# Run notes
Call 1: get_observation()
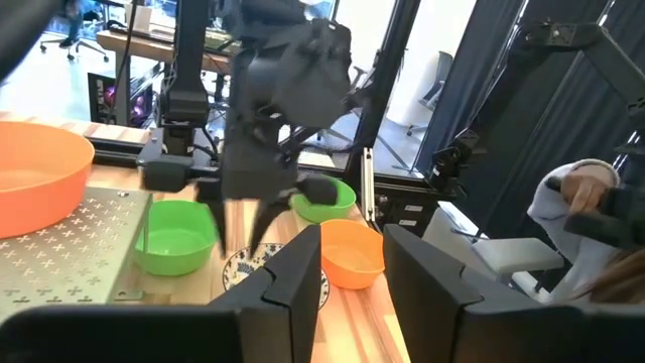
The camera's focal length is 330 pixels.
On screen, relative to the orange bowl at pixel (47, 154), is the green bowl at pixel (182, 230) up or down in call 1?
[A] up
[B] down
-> B
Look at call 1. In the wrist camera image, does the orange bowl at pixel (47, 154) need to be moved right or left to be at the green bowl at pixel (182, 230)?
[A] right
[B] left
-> A
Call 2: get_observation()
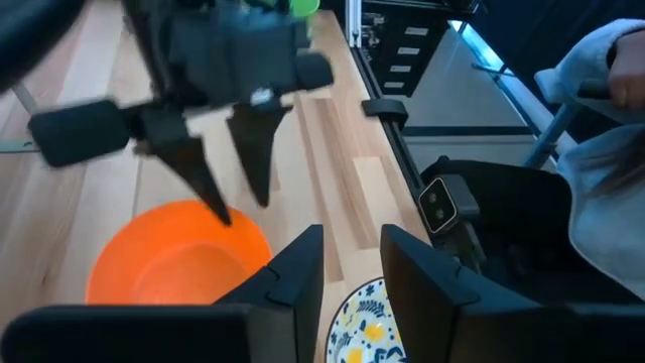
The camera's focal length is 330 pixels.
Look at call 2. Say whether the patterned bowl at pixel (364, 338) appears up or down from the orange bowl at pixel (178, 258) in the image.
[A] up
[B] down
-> B
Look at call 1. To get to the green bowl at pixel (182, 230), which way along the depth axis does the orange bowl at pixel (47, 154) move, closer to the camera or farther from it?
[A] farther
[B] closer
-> A
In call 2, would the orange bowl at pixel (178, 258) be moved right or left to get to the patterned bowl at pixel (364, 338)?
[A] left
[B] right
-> B
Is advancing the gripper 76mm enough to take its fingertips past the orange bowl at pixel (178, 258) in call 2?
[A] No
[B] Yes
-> A
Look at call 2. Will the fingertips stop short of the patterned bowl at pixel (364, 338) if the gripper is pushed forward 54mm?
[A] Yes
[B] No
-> A
